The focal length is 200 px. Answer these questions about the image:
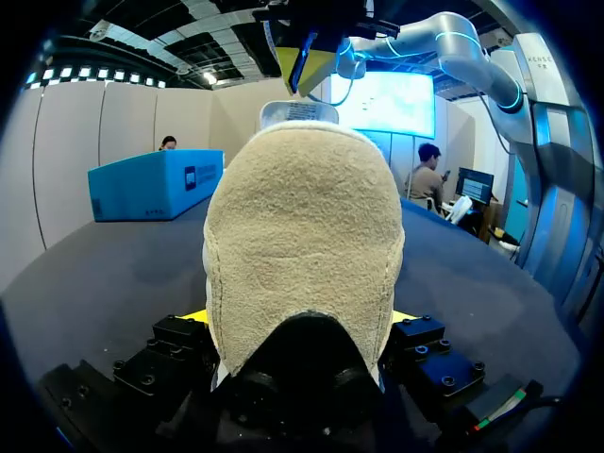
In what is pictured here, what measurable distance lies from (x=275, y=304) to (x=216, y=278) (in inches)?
0.87

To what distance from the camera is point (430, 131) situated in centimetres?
134.0

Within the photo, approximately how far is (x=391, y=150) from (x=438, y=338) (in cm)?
230.9

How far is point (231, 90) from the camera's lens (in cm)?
206.6

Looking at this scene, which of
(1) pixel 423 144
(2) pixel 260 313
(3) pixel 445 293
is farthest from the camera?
(1) pixel 423 144

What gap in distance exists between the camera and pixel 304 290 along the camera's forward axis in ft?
0.201

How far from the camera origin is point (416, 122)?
138.4cm

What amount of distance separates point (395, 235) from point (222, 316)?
2.70 inches

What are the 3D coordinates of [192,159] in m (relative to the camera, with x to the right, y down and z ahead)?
(-0.261, -0.175, 0.412)

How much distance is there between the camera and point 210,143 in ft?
7.736

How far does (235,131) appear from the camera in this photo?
2.258 m

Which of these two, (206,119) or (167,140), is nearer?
(167,140)

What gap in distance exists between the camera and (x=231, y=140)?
2.303 metres

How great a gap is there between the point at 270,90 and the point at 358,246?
262.8 cm

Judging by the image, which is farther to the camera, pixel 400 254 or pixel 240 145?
pixel 240 145

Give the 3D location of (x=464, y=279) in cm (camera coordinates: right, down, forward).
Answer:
(20.3, 6.0, 17.9)

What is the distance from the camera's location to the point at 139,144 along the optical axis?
162.1cm

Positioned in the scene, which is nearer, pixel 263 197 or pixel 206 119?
pixel 263 197

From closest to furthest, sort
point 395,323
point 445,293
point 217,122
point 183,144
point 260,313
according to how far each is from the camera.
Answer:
point 260,313 < point 395,323 < point 445,293 < point 183,144 < point 217,122

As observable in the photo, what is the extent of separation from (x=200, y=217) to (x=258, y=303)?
0.356 metres

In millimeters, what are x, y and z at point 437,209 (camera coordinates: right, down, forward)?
(1318, -205, 1589)

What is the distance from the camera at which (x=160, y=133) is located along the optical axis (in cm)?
180.3

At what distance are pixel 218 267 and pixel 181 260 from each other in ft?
0.621
